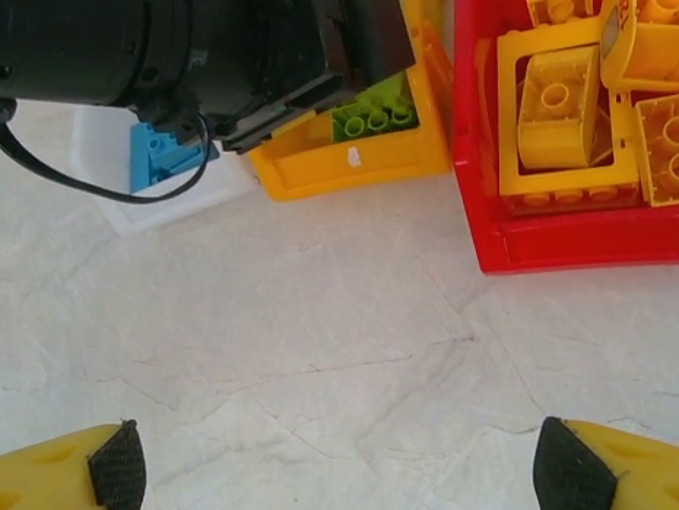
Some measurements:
Q: In the camera image, which way should you move to go from the yellow bricks toward the blue brick near (x=162, y=152), left or right?
A: left
Q: Tracing a straight line with your finger from the yellow bricks toward the blue brick near (x=162, y=152), do you move left or right?
A: left
Q: If the camera's view of one object were obstructed by the other after lining them up, which would be getting obstructed, the yellow bricks or the blue brick near (x=162, y=152)?
A: the blue brick
